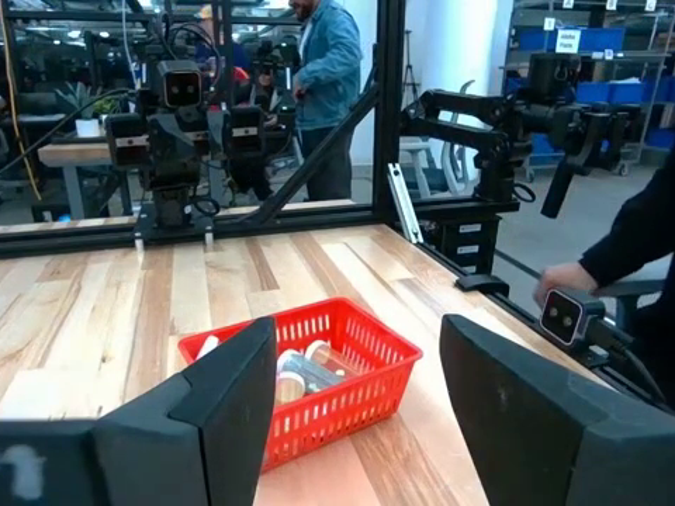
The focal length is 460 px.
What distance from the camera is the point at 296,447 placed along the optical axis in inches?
11.96

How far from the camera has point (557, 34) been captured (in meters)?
4.71

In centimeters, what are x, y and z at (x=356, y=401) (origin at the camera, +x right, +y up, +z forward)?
(1.3, -10.3, 31.5)

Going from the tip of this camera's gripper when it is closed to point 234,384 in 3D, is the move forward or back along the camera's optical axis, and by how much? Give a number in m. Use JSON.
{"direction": "back", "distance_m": 0.038}

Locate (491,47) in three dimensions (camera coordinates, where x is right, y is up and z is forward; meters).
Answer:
(1.056, 1.417, 3.168)

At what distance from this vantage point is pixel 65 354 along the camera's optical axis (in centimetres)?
42.1

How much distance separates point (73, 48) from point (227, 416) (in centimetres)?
421.9

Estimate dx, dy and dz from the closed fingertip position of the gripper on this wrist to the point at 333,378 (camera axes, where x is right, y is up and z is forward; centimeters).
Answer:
(-0.9, -7.9, 25.0)

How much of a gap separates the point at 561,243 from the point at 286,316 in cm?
319.7

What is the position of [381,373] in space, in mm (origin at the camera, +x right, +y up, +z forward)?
(30, -83, 315)

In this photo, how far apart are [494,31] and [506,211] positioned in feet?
9.17

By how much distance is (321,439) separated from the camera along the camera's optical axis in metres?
0.32

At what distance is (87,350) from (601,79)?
5667 millimetres

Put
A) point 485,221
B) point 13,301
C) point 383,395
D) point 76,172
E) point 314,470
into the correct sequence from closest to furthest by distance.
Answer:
point 314,470 → point 383,395 → point 13,301 → point 485,221 → point 76,172

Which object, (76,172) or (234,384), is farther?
(76,172)

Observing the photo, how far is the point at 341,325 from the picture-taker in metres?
0.41

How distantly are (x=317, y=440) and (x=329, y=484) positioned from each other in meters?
0.03

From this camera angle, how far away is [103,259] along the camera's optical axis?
652mm

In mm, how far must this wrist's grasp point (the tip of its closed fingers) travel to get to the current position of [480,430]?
34

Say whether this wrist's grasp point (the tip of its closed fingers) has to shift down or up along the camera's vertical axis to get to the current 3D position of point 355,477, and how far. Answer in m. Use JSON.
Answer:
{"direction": "down", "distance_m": 0.125}

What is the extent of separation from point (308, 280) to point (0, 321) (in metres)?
0.35

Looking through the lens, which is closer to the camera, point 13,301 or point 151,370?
point 151,370

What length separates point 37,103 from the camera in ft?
10.96

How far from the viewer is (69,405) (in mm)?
354

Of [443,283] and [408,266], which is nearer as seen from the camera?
[443,283]

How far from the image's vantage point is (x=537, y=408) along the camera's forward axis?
6.7 centimetres

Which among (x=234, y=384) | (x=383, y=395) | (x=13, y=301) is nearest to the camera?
(x=234, y=384)
